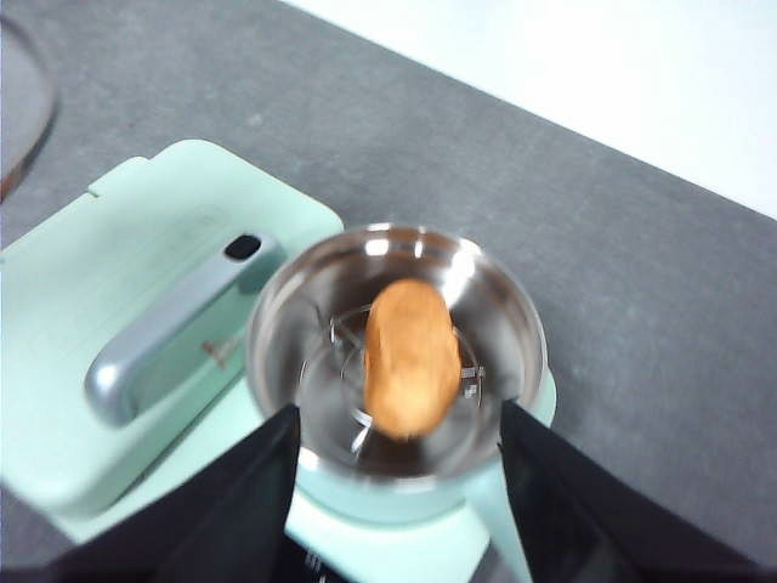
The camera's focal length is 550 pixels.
Query: For this frame, decide whether the end effector is aligned with the orange-brown potato at (410, 352) to within 3 cm. (Y/N)
Result: N.
Query: Tell me how much farther the gripper must advance to line up with the orange-brown potato at (410, 352). (Unit: centimetres) A rough figure will do. Just the number.
Result: 15
